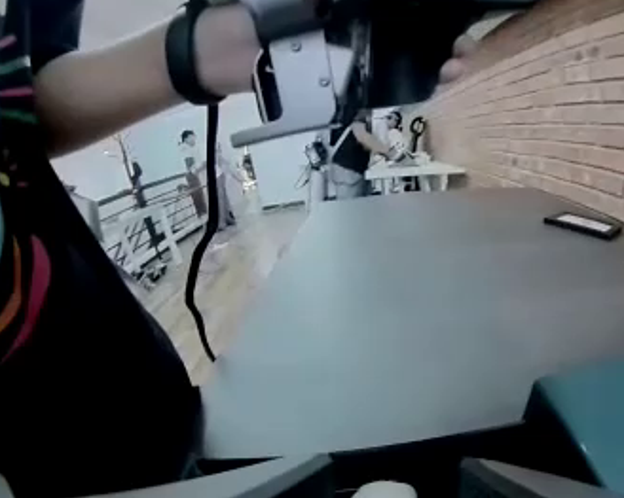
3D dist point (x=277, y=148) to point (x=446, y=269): 4.8 m
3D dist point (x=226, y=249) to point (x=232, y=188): 1.5 m
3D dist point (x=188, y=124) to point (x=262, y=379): 5.2 m
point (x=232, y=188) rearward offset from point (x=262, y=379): 4.6 m
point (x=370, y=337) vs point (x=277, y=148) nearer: point (x=370, y=337)
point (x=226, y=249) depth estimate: 3.8 m
